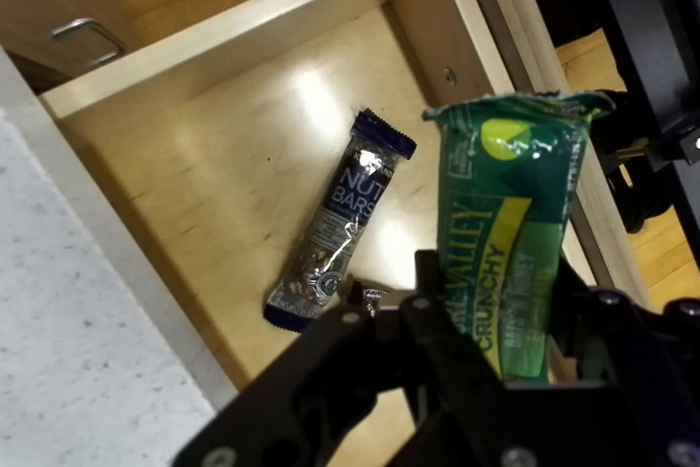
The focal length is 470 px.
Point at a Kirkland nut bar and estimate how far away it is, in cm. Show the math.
Location: (380, 144)
Opposite edges: (287, 329), (389, 126)
Apparent size = sqrt((389 - 287)^2 + (329 - 126)^2) = 227 px
Actual size ≈ 15.7 cm
Depth = focal length * actual size / apparent size = 470 * 15.7 / 227 = 32.5 cm
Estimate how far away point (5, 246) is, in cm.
15.9
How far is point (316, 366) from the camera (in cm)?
10.1
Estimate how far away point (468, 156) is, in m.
0.132
